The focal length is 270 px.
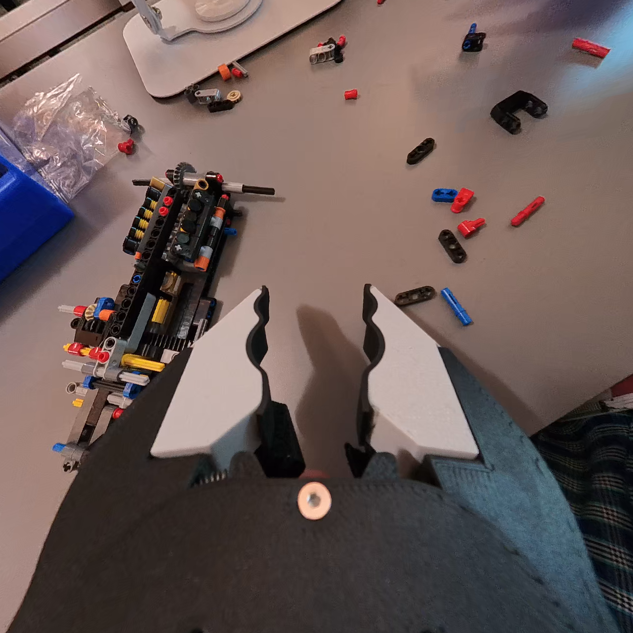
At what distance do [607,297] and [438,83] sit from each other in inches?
7.66

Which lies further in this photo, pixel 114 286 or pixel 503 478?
pixel 114 286

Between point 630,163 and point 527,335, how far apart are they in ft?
0.43

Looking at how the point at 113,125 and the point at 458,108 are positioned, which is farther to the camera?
the point at 113,125

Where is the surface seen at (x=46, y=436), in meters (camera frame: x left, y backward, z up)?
(0.181, -0.178, -0.081)

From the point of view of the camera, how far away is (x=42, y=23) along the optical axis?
0.36 m

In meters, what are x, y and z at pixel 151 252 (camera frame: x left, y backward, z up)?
(0.102, -0.165, 0.040)

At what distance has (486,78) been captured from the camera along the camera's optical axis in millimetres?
202

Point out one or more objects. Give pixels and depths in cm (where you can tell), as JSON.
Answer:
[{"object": "black flat beam", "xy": [414, 294], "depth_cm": 16.2}, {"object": "blue bin", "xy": [27, 219], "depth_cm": 19.9}, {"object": "blue pin", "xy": [456, 306], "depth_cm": 15.3}, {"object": "crumpled clear bag", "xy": [64, 134]}]

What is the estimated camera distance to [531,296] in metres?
0.15

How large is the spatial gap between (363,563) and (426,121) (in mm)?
256

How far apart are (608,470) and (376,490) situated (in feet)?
0.66

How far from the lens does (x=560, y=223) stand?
0.16 m

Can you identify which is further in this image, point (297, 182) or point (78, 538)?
point (297, 182)

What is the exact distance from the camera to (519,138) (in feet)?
0.60

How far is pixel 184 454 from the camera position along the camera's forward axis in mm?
61

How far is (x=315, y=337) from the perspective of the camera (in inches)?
6.57

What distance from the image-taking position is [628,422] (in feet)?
0.52
